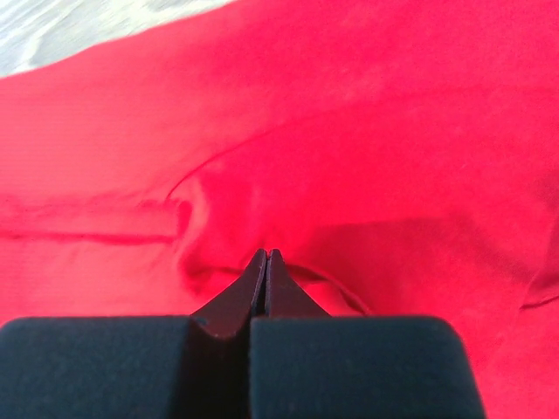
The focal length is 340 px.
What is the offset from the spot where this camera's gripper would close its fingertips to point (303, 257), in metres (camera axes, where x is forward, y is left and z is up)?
(0.032, -0.017, -0.005)

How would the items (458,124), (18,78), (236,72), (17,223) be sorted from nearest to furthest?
(458,124) → (236,72) → (18,78) → (17,223)

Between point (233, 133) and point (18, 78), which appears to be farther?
point (18, 78)

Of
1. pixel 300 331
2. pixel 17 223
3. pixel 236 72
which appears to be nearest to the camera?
pixel 300 331

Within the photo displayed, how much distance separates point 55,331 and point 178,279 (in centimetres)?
19.0

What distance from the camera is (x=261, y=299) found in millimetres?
95

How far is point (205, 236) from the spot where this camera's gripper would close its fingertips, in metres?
0.052

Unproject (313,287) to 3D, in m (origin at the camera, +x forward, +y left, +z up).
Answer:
(0.182, -0.017, -0.041)

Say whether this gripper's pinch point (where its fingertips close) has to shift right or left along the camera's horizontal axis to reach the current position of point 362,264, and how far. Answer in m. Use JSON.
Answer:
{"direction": "right", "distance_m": 0.046}

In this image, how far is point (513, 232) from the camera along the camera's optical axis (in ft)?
0.476

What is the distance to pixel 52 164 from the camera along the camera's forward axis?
0.819ft

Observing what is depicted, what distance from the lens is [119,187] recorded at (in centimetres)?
22.6

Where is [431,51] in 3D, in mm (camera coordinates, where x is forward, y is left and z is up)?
(141, -62, 67)

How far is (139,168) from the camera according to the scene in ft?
0.717

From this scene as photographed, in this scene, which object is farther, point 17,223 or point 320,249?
point 17,223

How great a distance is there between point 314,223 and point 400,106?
68 mm

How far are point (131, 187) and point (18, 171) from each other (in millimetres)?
122

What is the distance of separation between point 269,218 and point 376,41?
0.317ft

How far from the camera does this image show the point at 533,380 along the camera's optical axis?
0.499 ft

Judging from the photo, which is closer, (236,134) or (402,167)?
(402,167)

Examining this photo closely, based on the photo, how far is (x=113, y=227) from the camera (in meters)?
0.232

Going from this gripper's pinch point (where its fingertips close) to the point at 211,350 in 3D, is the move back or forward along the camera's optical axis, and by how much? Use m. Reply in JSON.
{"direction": "back", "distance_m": 0.104}

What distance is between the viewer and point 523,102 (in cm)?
13.3

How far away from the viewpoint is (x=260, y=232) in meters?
0.183

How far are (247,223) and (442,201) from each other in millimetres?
96

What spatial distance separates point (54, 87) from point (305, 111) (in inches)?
7.24

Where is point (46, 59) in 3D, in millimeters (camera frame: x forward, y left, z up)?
(230, 160, 103)
